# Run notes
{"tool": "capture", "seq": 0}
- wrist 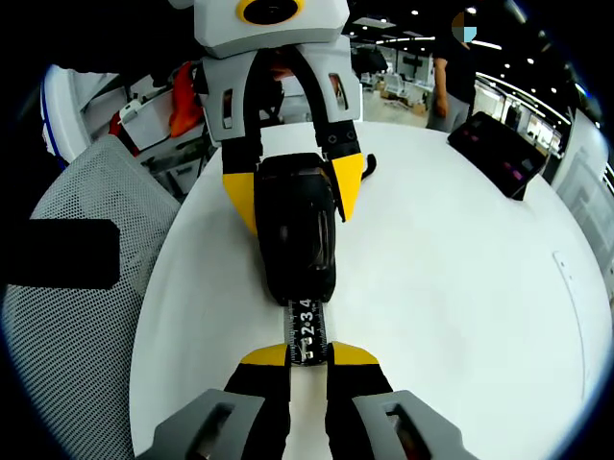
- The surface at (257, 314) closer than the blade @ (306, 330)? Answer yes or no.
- no
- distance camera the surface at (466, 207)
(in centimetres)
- Along the camera's viewing axis, the surface at (466, 207) is 21.0 centimeters out.
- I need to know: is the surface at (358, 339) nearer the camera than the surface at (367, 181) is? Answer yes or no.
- yes
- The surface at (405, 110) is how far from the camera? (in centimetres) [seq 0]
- From the lens, the surface at (405, 110) is about 296.0 centimeters away.
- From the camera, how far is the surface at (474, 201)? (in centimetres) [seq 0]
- The surface at (474, 201) lies at roughly 22.0 centimeters from the camera.
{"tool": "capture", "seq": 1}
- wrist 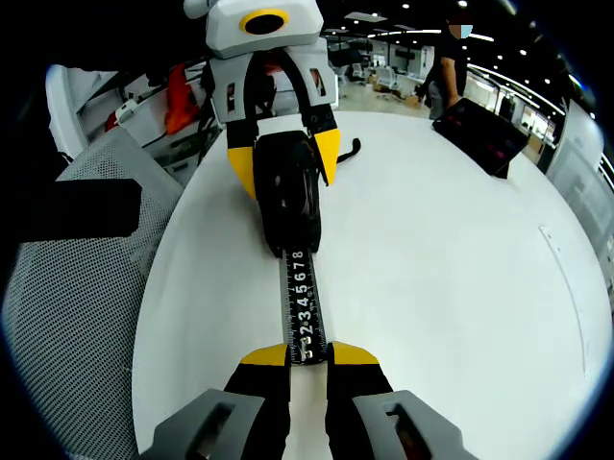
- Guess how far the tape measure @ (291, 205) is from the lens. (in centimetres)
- Judging by eye, the tape measure @ (291, 205) is 14.2 centimeters from the camera.
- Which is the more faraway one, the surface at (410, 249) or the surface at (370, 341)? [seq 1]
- Of the surface at (410, 249) and the surface at (370, 341), the more remote from the camera is the surface at (410, 249).
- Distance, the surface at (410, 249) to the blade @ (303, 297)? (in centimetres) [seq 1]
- The distance separating the surface at (410, 249) and the blade @ (303, 297) is roughly 10.8 centimeters.
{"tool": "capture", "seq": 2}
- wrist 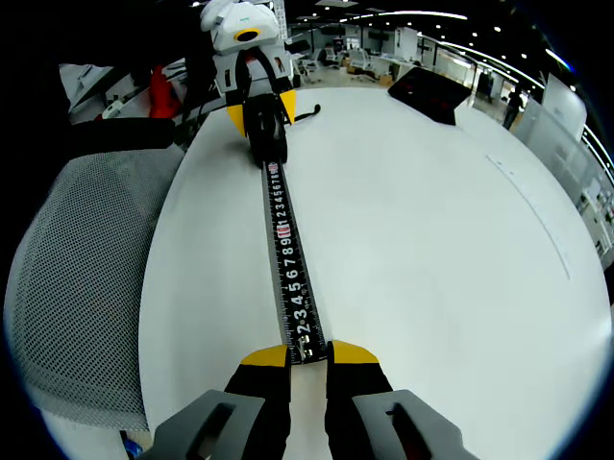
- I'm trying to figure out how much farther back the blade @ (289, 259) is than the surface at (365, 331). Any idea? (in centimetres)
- The range offset of the blade @ (289, 259) beyond the surface at (365, 331) is 3.1 centimeters.
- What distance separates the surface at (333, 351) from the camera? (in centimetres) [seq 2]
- Relative to the camera, the surface at (333, 351) sits at a depth of 8.7 centimeters.
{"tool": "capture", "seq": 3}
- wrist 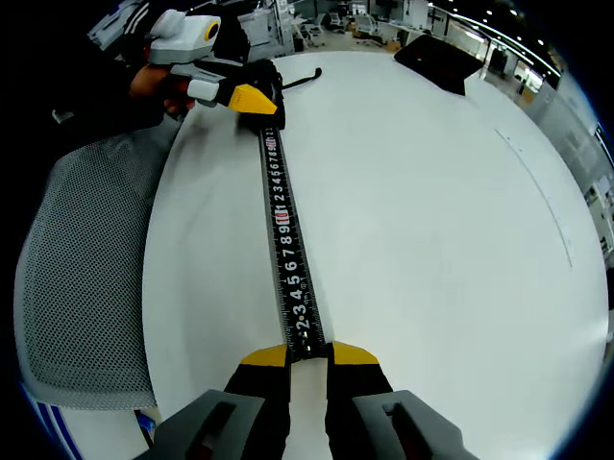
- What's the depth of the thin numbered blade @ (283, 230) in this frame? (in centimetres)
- Along the camera's viewing axis, the thin numbered blade @ (283, 230) is 14.4 centimeters out.
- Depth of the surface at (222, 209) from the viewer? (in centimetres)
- The surface at (222, 209) has a depth from the camera of 18.0 centimeters.
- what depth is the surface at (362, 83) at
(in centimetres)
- The camera sees the surface at (362, 83) at a depth of 27.8 centimeters.
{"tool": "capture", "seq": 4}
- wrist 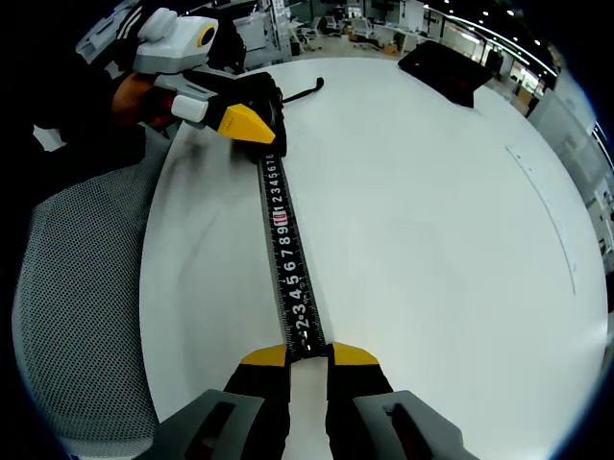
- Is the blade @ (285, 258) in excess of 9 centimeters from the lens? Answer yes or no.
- yes
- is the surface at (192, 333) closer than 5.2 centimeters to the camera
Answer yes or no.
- no
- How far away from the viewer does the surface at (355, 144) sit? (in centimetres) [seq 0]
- The surface at (355, 144) sits 12.1 centimeters from the camera.
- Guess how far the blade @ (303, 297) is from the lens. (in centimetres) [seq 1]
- The estimated depth of the blade @ (303, 297) from the camera is 13.3 centimeters.
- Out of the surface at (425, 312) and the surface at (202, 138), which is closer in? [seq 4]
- Of the surface at (202, 138) and the surface at (425, 312), the one nearer the lens is the surface at (425, 312).
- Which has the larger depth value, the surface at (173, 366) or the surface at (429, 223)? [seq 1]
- Ranking the surface at (173, 366) and the surface at (429, 223) by depth, the farther comes out as the surface at (429, 223).
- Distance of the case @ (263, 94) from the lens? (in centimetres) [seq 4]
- The camera sees the case @ (263, 94) at a depth of 17.5 centimeters.
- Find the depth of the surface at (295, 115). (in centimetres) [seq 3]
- Looking through the camera, the surface at (295, 115) is about 23.7 centimeters away.
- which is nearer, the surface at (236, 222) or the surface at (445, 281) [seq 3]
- Of the surface at (236, 222) and the surface at (445, 281), the camera is closer to the surface at (445, 281).
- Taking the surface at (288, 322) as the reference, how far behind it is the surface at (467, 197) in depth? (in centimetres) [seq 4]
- The surface at (467, 197) sits deeper in the scene than the surface at (288, 322), by 5.5 centimeters.
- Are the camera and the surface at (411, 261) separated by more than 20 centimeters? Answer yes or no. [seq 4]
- no
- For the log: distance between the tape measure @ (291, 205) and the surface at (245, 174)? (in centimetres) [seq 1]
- The direct distance between the tape measure @ (291, 205) and the surface at (245, 174) works out to 5.4 centimeters.
